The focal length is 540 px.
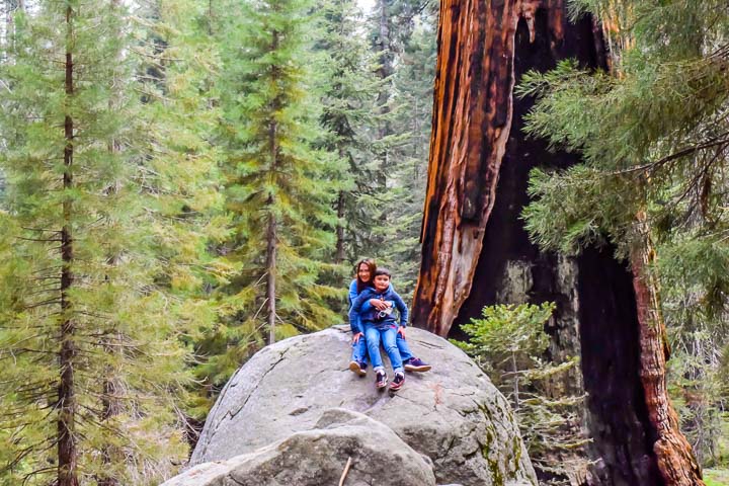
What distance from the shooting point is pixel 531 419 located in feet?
15.1

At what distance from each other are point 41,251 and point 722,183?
7086 millimetres

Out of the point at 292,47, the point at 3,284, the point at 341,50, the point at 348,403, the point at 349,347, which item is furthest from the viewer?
the point at 341,50

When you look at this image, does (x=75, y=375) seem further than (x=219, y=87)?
No

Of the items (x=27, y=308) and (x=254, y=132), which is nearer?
(x=27, y=308)

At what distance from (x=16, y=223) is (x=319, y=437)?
557 cm

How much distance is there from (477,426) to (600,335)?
2119 mm

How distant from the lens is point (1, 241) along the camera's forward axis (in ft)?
20.4

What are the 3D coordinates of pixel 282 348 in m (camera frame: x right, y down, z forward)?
(-0.67, 0.87, 4.44)

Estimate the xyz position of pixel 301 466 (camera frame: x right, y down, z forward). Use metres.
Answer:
(-0.26, 0.92, 2.23)

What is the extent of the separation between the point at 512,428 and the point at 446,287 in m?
1.78

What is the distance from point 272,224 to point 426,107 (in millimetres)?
15030

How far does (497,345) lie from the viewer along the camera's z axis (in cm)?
452

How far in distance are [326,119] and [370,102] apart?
6.97ft

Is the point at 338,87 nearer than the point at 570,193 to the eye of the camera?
No

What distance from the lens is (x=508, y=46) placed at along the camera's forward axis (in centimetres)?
526

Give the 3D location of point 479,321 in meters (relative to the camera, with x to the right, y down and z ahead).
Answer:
(0.96, 0.65, 4.48)

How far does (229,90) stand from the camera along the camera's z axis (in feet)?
39.4

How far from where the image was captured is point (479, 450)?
337cm

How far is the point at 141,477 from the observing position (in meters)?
7.83

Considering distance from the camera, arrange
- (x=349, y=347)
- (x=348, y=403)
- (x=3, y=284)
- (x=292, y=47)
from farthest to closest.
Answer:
(x=292, y=47) > (x=3, y=284) > (x=349, y=347) > (x=348, y=403)

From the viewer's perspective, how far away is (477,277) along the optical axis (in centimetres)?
525

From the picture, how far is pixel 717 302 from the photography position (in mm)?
4270
